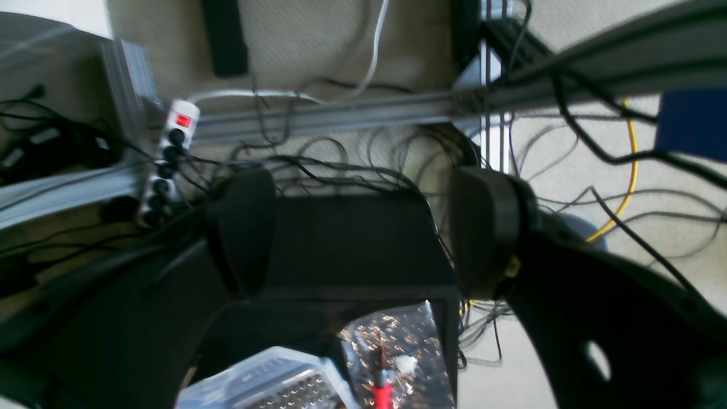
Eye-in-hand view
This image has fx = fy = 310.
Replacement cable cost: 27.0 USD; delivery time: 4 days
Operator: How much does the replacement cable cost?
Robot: The replacement cable costs 27.0 USD.
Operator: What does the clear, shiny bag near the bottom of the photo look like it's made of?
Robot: It looks like it's made of thin, see-through plastic.
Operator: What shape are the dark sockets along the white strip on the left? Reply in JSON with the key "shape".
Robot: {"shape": "round"}
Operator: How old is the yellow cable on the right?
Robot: Can't tell from the photo.
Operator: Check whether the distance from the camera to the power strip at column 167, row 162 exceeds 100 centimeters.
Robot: nope
